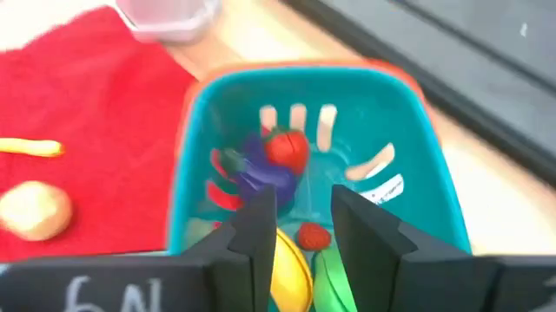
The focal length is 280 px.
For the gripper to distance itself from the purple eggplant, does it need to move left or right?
right
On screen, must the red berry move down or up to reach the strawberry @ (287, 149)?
up
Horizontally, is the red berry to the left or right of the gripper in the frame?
right
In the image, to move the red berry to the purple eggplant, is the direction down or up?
up
